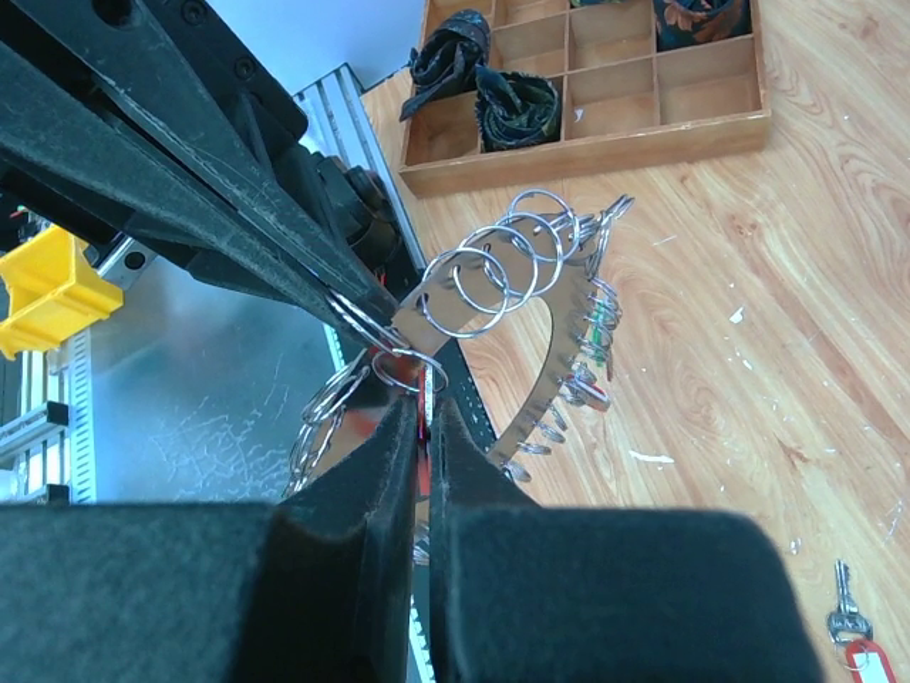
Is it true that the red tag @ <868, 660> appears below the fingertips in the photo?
Yes.
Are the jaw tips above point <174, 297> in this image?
No.
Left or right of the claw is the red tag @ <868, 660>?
Right.
